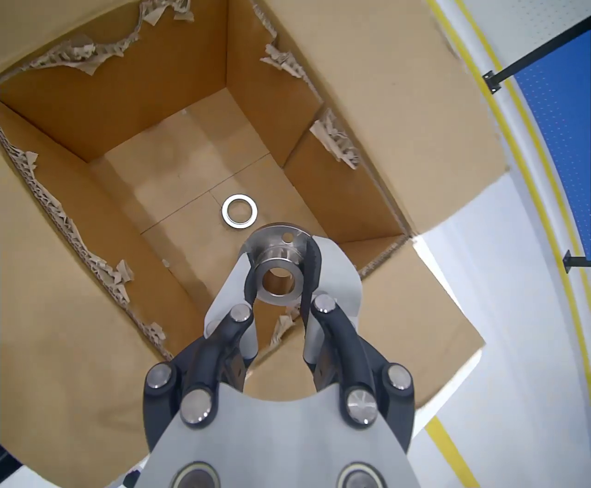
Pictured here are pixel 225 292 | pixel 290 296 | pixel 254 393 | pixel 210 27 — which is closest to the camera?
pixel 225 292

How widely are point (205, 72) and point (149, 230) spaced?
215mm

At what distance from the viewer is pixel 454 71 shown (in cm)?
19.6

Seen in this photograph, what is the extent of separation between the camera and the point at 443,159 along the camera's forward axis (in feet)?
0.673

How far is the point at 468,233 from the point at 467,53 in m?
1.226

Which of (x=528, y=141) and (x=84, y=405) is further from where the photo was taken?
(x=528, y=141)

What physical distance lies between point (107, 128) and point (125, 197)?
8.6 centimetres

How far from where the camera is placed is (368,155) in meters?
0.201

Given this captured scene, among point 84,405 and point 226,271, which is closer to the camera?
point 84,405

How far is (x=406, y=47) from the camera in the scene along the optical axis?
0.192 meters

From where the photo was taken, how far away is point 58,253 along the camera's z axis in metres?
0.140

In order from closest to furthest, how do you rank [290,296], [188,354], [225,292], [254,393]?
[188,354] < [225,292] < [290,296] < [254,393]

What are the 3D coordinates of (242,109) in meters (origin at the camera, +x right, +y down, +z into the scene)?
(-0.075, -0.192, 0.327)

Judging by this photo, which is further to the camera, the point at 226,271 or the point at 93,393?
the point at 226,271

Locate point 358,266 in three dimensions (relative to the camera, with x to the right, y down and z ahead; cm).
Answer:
(6.3, 2.7, 21.6)

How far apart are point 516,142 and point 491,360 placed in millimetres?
1483

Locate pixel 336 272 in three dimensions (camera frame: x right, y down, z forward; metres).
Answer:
(0.020, 0.015, 0.101)

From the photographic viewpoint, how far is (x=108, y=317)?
0.147 metres

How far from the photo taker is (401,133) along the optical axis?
0.200m

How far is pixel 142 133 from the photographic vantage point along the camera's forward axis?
0.297m

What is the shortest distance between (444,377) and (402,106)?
0.819 ft

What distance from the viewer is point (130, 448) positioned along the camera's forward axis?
0.145 metres

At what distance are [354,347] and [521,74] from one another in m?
2.225
